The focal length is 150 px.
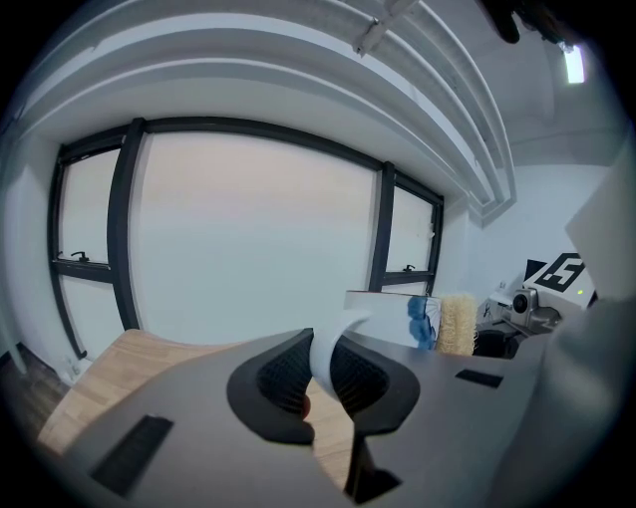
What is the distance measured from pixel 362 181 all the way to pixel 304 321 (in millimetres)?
1075

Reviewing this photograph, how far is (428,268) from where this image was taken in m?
1.372

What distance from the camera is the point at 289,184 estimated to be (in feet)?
2.753

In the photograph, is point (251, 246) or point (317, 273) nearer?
point (251, 246)

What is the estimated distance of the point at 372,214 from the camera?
1087 mm

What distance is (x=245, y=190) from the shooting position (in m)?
0.752

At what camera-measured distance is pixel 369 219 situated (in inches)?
42.49

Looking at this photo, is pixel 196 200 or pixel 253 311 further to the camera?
pixel 253 311

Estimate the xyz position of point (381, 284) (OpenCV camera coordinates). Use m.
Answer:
(0.478, 0.230, 1.081)

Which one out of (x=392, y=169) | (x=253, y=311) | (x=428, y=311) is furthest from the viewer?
(x=392, y=169)

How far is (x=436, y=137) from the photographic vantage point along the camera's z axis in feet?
2.467

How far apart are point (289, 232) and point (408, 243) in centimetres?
102.4

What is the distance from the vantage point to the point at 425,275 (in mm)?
1282

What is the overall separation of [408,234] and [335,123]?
103.6 cm

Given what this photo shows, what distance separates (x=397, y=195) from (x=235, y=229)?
1200 mm

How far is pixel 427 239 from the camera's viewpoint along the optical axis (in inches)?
52.33

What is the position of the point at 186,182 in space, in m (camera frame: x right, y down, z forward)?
(-0.707, -0.389, 0.622)

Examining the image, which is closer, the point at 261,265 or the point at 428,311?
the point at 428,311

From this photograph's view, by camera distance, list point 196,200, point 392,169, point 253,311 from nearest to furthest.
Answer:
point 196,200 → point 253,311 → point 392,169

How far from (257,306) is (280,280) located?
0.698 feet

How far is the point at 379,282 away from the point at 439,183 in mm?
1053

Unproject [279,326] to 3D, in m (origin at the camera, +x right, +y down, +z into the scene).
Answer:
(-0.250, 0.472, 0.914)

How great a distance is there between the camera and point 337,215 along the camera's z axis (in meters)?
0.978
